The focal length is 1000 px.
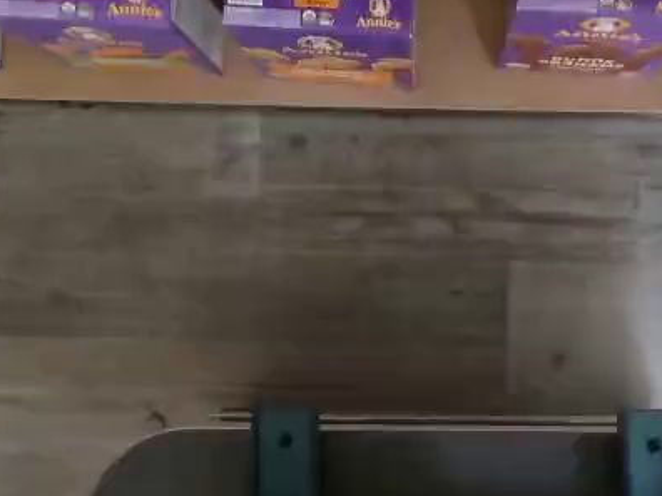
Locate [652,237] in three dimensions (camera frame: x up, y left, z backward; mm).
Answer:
(10, -317, -978)

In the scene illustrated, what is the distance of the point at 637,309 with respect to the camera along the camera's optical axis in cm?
97.8

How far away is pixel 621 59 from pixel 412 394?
38.1 cm

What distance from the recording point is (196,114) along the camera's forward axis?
3.367 ft

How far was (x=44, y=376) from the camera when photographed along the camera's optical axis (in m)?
1.038

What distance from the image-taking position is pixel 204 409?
102.1 cm

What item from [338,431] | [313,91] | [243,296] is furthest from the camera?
[243,296]

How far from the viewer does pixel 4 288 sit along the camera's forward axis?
1.044 metres

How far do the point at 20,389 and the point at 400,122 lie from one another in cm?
46.7

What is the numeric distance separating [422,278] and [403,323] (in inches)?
1.92

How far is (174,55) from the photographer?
86.3 centimetres

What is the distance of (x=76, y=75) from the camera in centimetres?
95.9

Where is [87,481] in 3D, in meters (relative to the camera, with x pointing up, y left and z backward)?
(-0.236, 0.244, -1.030)

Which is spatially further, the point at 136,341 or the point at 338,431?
the point at 136,341

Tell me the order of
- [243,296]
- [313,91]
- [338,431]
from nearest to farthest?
[338,431], [313,91], [243,296]

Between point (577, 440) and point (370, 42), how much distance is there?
32.8 centimetres

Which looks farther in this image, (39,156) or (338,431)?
(39,156)

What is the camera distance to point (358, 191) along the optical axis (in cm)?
100.9

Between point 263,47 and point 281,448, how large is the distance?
0.328 m

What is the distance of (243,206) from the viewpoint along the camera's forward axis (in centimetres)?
102.0

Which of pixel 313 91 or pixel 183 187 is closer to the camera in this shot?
pixel 313 91

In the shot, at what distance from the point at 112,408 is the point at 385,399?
0.902ft

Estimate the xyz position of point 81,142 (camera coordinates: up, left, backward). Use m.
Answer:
(0.105, 0.250, -1.037)
